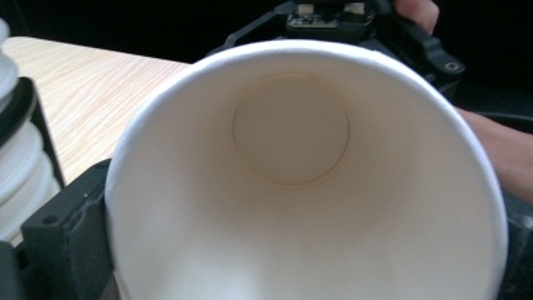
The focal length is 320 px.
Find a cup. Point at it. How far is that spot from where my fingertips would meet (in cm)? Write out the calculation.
Where the fingertips would meet: pixel (267, 169), depth ≈ 11.4 cm
Cup: pixel (303, 197), depth ≈ 12.3 cm
Ahead = object depth - fingertip depth = 12.3 - 11.4 = 0.9 cm
Right of the fingertips ≈ 1.5 cm
Down from the fingertips ≈ 1.1 cm
Distance = sqrt(ahead^2 + right^2 + down^2) = sqrt(0.9^2 + 1.5^2 + 1.1^2) = 2.1 cm
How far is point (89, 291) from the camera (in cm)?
6.6
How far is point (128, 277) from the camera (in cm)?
7.4
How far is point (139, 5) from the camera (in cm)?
82.2
